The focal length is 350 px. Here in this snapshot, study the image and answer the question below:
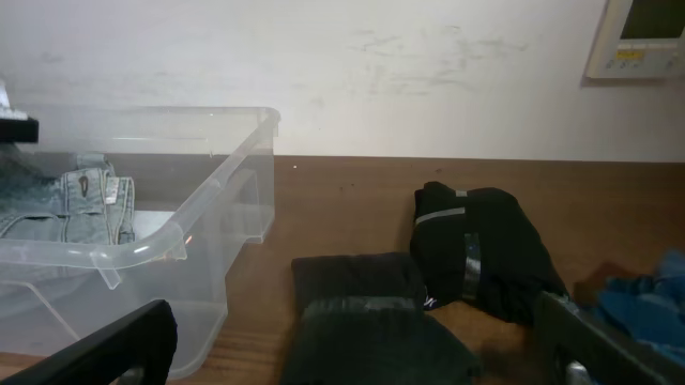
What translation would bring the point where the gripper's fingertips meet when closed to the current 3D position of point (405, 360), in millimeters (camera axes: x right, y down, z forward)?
(44, 79, 136)

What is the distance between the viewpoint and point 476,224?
0.343 m

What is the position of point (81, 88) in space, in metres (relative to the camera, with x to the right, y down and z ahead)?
(-0.455, -0.182, 0.607)

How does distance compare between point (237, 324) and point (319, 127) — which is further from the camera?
point (319, 127)

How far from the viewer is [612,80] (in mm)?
529

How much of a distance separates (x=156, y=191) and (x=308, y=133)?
263mm

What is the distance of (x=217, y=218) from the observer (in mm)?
271

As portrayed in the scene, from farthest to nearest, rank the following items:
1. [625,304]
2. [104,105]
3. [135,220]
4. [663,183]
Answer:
[104,105]
[663,183]
[135,220]
[625,304]

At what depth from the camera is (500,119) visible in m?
0.574

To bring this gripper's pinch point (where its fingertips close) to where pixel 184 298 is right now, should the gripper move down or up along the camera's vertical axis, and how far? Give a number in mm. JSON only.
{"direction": "down", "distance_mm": 38}

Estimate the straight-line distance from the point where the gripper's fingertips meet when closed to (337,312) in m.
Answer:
0.184

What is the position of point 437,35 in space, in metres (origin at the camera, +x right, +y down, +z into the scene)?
(0.147, -0.234, 0.519)

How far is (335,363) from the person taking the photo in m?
0.230

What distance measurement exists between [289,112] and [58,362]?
0.561 m

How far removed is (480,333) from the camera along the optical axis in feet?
0.965

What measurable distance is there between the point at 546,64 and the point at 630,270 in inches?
12.64

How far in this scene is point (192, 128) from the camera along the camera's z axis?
0.422 m

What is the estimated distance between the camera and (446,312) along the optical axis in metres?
0.313

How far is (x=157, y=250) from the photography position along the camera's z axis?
188 mm

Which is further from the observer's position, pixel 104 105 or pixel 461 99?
pixel 104 105

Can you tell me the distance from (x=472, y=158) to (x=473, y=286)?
361mm

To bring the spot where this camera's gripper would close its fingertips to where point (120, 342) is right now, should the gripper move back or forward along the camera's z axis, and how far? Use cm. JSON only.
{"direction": "back", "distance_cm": 2.2}

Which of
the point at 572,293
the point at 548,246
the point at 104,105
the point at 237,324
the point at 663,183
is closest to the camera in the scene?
the point at 237,324

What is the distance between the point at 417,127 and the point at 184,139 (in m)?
0.367

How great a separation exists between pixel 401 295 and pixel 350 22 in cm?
41.4

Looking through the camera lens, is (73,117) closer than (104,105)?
Yes

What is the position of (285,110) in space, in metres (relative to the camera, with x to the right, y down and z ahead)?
(-0.093, -0.139, 0.598)
